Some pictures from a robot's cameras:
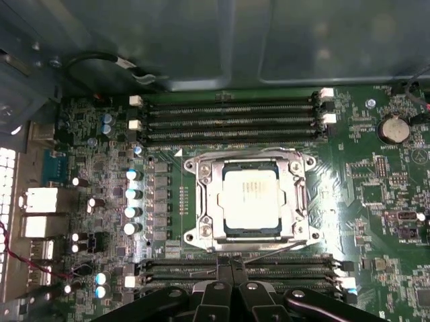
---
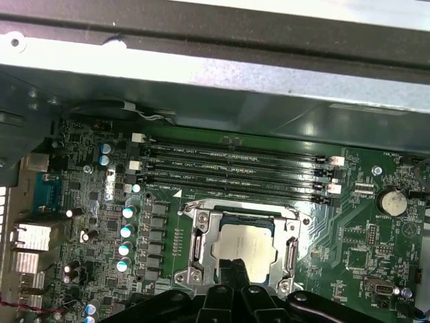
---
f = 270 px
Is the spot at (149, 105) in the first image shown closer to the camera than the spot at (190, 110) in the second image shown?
no
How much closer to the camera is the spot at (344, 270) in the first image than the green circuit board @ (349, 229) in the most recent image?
1.4 in
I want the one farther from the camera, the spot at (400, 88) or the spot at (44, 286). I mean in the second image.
the spot at (44, 286)
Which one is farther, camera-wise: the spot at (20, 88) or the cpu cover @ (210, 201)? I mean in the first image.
the cpu cover @ (210, 201)
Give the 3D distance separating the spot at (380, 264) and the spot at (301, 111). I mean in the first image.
5.0 in
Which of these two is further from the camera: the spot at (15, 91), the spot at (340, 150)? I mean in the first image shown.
the spot at (340, 150)
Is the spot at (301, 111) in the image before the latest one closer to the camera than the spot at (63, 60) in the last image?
no
